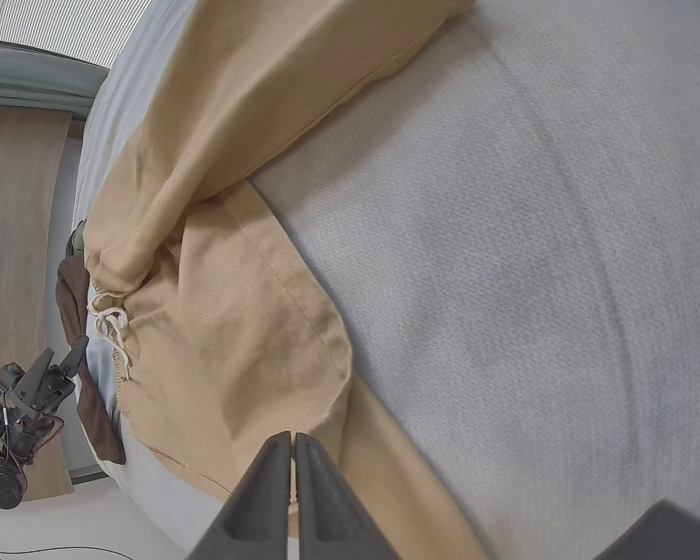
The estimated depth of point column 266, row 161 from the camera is 13.7 cm.
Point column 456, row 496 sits 8.9 cm from the camera.
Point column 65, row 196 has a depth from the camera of 64.5 cm.
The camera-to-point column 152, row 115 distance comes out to 13.9 cm.
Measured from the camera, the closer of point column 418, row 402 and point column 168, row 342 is point column 418, row 402.
